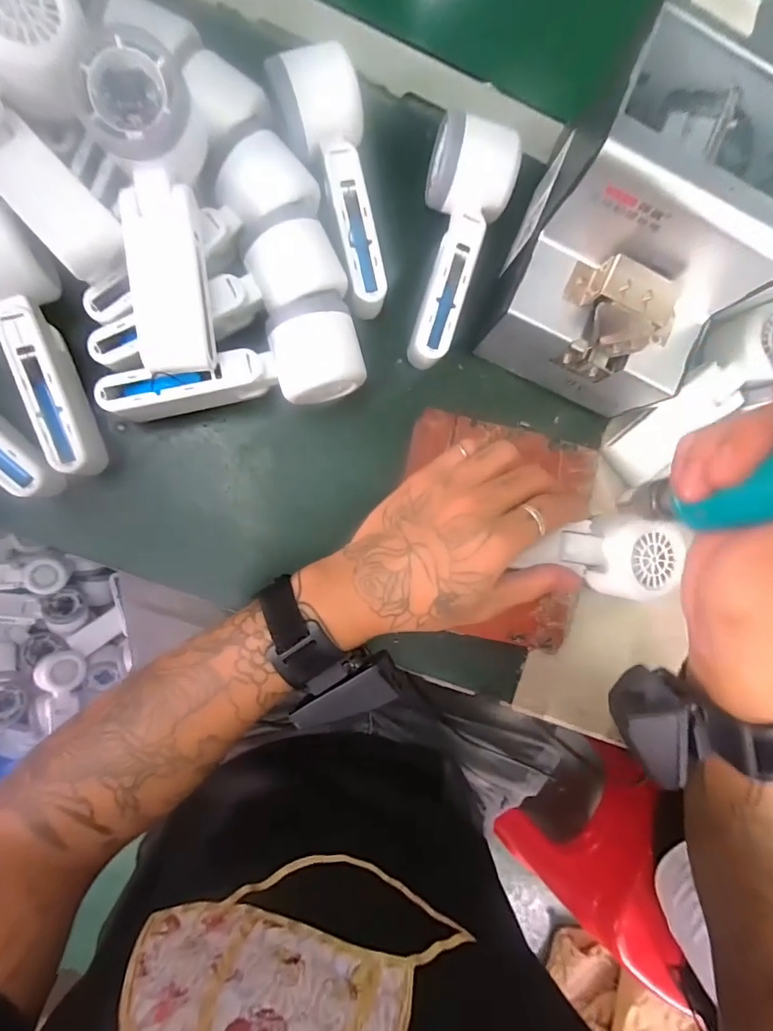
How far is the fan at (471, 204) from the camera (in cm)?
33.3
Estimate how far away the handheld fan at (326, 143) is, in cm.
33.0
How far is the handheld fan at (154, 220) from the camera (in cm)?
28.9
